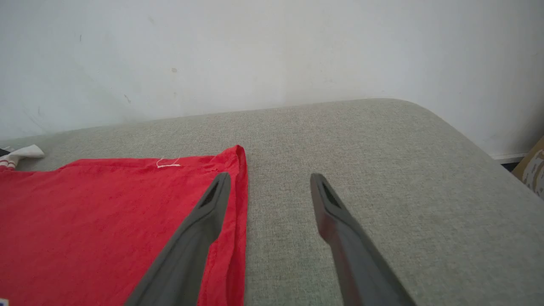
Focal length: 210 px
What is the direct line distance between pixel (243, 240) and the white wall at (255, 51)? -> Just about 36.8cm.
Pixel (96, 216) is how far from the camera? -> That's 18.0cm.
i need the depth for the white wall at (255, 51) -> Around 41.1cm.
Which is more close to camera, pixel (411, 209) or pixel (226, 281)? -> It's pixel (226, 281).
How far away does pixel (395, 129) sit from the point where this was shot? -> Its depth is about 26.9cm.
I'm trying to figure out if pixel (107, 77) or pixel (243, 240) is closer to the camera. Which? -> Pixel (243, 240) sits closer.
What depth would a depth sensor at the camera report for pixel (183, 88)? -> Approximately 45.2cm.
